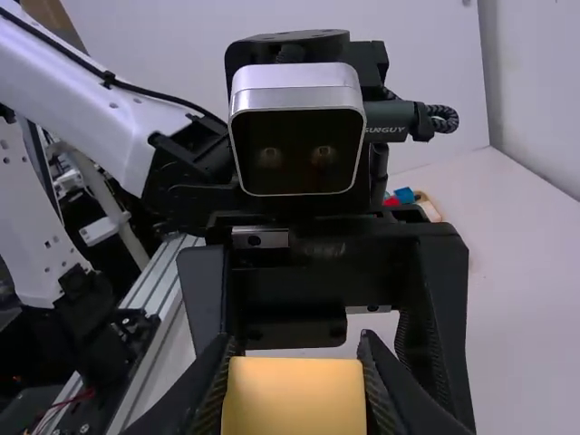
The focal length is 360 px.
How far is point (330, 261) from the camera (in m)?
0.15
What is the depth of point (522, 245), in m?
0.51
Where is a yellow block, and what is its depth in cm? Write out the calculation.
Location: (281, 396)
Edge pixels: (226, 396), (363, 396)
Apparent span = 363 - 226 = 137 px
Physical span ≈ 3.1 cm
Depth = focal length × physical span / apparent span = 360 × 3.1 / 137 = 8.1 cm
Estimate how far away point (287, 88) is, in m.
0.11
